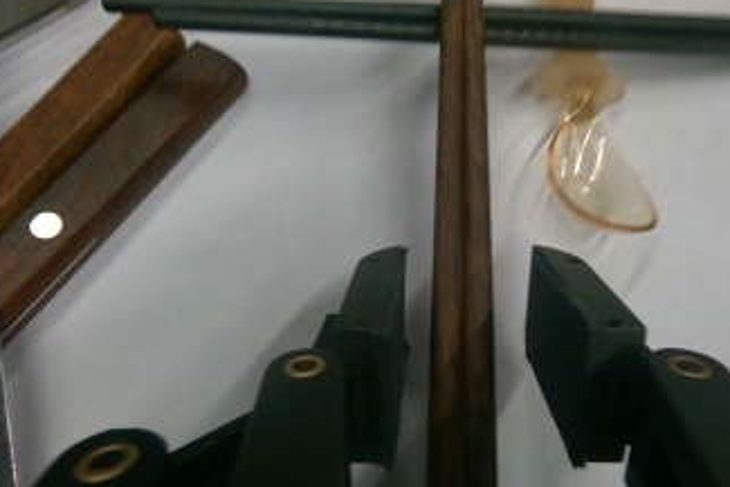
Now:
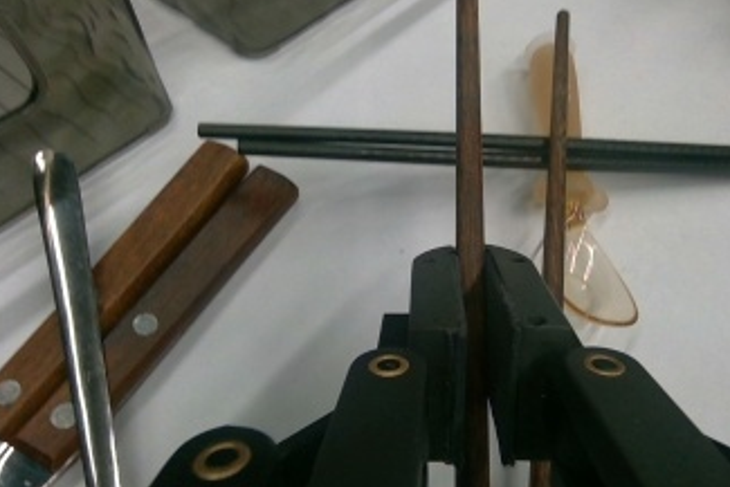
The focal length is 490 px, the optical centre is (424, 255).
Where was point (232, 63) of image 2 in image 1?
out of view
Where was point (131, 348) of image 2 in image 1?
[27, 255]
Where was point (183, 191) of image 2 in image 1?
[98, 69]
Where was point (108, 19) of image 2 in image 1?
out of view
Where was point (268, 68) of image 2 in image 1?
out of view
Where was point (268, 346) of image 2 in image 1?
[207, 257]
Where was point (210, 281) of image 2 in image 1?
[130, 177]
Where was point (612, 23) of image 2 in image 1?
out of view
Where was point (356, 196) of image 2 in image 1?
[319, 84]
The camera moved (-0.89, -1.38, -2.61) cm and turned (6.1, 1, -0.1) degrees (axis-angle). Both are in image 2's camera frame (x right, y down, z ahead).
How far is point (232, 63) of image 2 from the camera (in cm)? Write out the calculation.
Same point in image 1: out of view, so can't triangulate
Depth by eye ≈ 19.5 cm
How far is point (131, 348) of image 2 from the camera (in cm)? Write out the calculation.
Same point in image 1: (27, 255)
Lens distortion: small
With the camera's turn undone = (27, 255) rotated by (-6.1, -1, 0.1) degrees = (10, 307)
Shift in x = 10 - 131 = -121 px
Pixels from centre = 10 - 424 = -414 px
Depth = (focal length * move right - pixels from centre * move ahead) / shift = (490 * (-0.89) - (-414) * (-2.61)) / (-121) = (-436.1 - 1080.54) / (-121) = -1516.64 / (-121) = 12.5 cm
